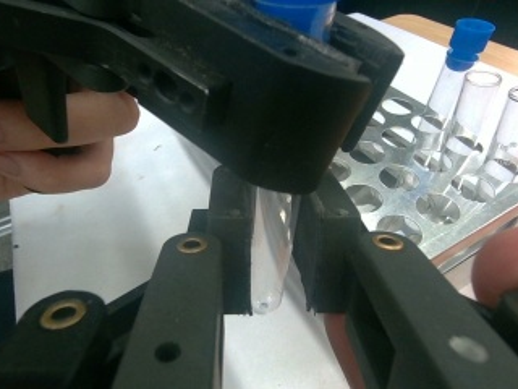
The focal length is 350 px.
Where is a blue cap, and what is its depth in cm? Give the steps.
Location: (475, 29)
Edge pixels: (451, 36), (482, 51)
Size in pixels = √((482 - 451)² + (51 - 36)²) = 34 px
Real size ≈ 1.5 cm
Depth = focal length × real size / size in pixels = 350 × 1.5 / 34 = 15.4 cm
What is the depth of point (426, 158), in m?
0.180
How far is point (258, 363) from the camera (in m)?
0.186
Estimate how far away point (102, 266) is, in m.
0.237
